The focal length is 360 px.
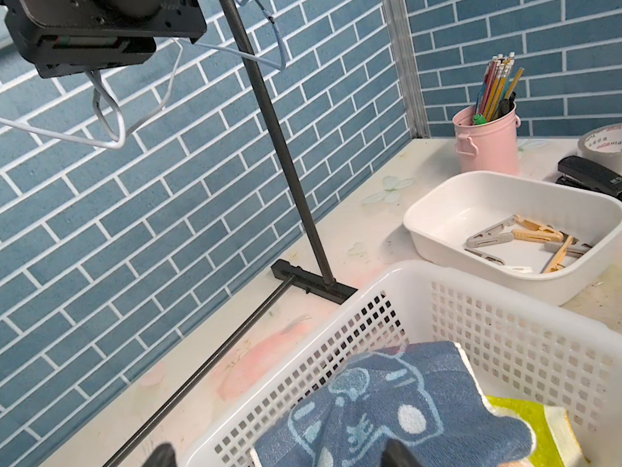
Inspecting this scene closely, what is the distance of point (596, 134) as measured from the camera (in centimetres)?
60.7

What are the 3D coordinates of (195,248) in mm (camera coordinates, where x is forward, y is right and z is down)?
(665, -222, 28)

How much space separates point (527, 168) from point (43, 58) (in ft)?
2.385

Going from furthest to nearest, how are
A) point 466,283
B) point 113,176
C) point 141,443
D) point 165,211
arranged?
1. point 165,211
2. point 113,176
3. point 141,443
4. point 466,283

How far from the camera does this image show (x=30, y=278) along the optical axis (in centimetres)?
49.7

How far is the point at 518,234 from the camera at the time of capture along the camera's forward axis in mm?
543

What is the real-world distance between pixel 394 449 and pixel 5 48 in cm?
61.3

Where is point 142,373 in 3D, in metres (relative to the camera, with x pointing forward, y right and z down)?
(0.631, -0.309, 0.240)

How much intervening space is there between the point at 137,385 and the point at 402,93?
0.851 m

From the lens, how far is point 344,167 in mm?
866

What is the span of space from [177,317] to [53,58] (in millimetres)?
583

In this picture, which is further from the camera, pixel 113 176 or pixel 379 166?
pixel 379 166

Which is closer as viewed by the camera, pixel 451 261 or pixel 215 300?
pixel 451 261

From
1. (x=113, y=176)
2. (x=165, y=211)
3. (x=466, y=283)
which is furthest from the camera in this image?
(x=165, y=211)

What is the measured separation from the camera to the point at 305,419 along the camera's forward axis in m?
0.331

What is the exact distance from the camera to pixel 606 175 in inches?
21.51

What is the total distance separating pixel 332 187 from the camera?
85.4 centimetres

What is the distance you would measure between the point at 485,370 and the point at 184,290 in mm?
502

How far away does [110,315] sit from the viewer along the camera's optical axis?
582 millimetres

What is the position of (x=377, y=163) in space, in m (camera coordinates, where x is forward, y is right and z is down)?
(0.928, 0.161, -0.159)

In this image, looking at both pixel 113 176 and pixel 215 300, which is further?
pixel 215 300

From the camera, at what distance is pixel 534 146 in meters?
0.724

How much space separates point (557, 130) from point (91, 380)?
38.22 inches
